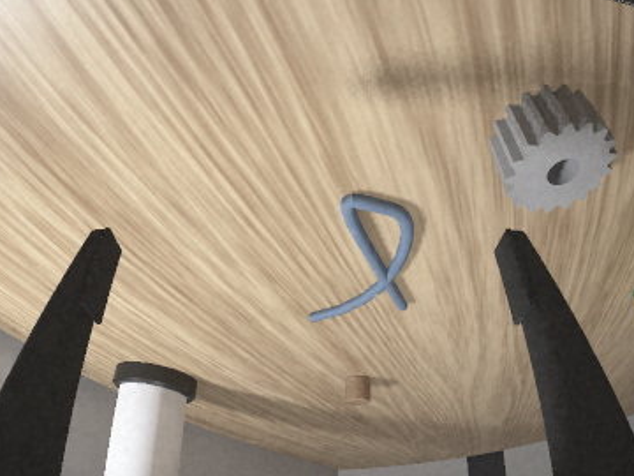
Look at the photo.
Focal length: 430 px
Question: Determine whether the gear at <548, 141> is positioned farther from the camera than the cylinder at <358, 390>. Return JSON.
Answer: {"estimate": false}

Question: Which of the two, the spot at pixel <590, 69> or the spot at pixel <479, 307>, is further from the camera? Return JSON.
Answer: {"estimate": "spot at pixel <479, 307>"}

Question: How far apart are the gear at <548, 141> and the cylinder at <358, 390> in real space, point to point? Measure in millimeters. Return JSON.
Answer: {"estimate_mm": 312}

Question: What's the depth to the spot at pixel <208, 408>? Measure in millimeters. Return JSON.
Answer: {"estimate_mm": 531}

